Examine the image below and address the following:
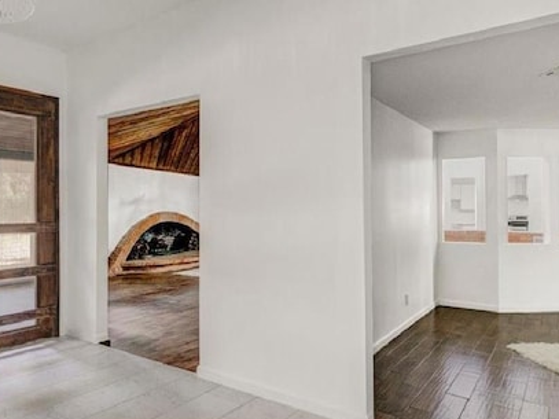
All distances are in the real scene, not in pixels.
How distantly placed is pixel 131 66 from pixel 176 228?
20.7ft

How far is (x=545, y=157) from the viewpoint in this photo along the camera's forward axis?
6482 millimetres

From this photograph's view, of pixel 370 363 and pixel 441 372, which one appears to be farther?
pixel 441 372

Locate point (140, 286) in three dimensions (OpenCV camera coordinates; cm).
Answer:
(-235, 130, 725)

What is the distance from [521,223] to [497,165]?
110 cm

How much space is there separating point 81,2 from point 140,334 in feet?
10.3

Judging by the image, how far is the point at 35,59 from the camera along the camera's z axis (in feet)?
13.3

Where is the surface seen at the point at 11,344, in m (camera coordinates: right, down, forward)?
(-2.50, 1.26, 3.88)

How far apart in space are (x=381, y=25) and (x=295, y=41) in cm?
56

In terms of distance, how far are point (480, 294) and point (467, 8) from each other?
192 inches

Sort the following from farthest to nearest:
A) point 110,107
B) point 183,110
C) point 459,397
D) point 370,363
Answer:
1. point 183,110
2. point 110,107
3. point 459,397
4. point 370,363

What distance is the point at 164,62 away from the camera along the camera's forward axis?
3.55m

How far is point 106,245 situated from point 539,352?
4143 mm

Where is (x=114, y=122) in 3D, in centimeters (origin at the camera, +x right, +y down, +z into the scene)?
(-220, -115, 563)

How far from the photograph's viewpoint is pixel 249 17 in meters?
3.11

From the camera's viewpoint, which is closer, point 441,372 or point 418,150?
point 441,372

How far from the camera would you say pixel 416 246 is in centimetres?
559

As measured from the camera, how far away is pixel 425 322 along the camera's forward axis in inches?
218

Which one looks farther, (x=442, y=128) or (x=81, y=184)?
(x=442, y=128)

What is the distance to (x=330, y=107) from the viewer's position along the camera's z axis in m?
2.78

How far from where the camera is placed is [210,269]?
3.31 metres

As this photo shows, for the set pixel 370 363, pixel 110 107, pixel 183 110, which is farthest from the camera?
pixel 183 110

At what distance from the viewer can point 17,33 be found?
3.83 m
